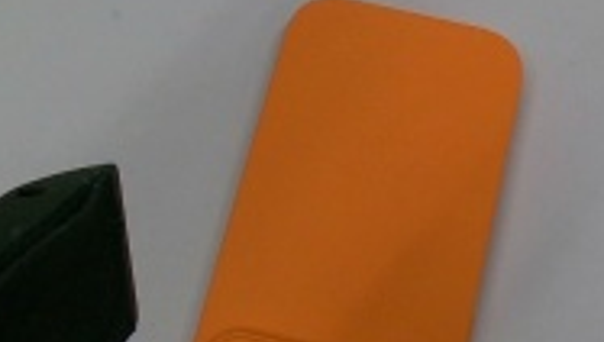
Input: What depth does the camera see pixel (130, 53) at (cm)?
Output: 23.8
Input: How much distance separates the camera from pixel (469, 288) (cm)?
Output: 19.3
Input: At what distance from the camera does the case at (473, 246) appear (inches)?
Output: 7.7
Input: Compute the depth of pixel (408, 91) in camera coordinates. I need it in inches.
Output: 8.3
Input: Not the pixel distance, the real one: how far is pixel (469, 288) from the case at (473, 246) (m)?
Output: 0.012
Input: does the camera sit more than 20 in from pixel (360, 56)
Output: No.
